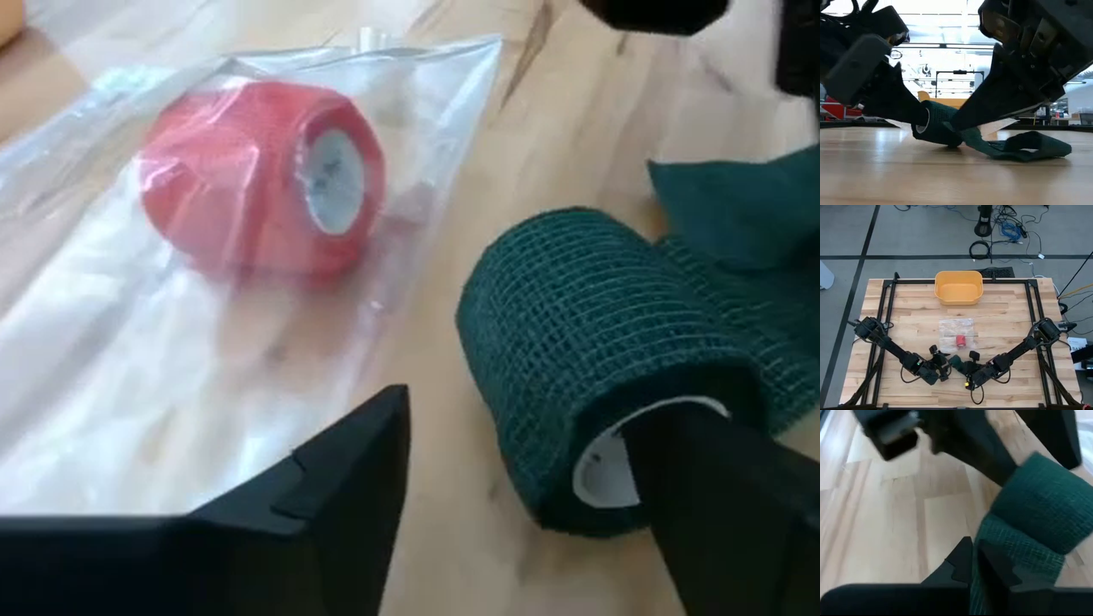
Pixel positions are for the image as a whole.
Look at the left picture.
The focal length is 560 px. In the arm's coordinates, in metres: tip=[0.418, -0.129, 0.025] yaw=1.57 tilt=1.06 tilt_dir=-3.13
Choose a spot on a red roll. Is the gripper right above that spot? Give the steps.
Red roll: pixel (264, 179)
Going straight down, the gripper lands at: (514, 410)
Gap right in the image: about -0.064 m
Gap up in the image: about 0.068 m
Image right, in the arm's axes = (cos(yaw), sin(yaw)) = (cos(1.57), sin(1.57)) = (0.001, 1.000)
Image up, in the arm's axes = (-sin(yaw), cos(yaw)) = (-1.000, 0.001)
Move = gap right * image right + gap up * image up = -0.064 * (0.001, 1.000) + 0.068 * (-1.000, 0.001) = (-0.068, -0.064) m
Goal = tip + move = (0.418, -0.129) + (-0.068, -0.064) = (0.350, -0.193) m
Distance to move = sqrt((-0.068)^2 + (-0.064)^2) = 0.093 m
Lined up (within 0.02 m)? 0.093 >= 0.02, so no
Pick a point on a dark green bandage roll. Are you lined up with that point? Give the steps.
Dark green bandage roll: pixel (599, 377)
Going straight down, the gripper lands at: (514, 410)
Gap right in the image: about 0.013 m
Gap up in the image: about -0.004 m
Image right, in the arm's axes = (cos(yaw), sin(yaw)) = (cos(1.57), sin(1.57)) = (0.001, 1.000)
Image up, in the arm's axes = (-sin(yaw), cos(yaw)) = (-1.000, 0.001)
Move = gap right * image right + gap up * image up = 0.013 * (0.001, 1.000) + (-0.004) * (-1.000, 0.001) = (0.004, 0.013) m
Goal = tip + move = (0.418, -0.129) + (0.004, 0.013) = (0.422, -0.116) m
Distance to move = sqrt(0.004^2 + 0.013^2) = 0.014 m
Lined up (within 0.02 m)? 0.014 < 0.02, so yes
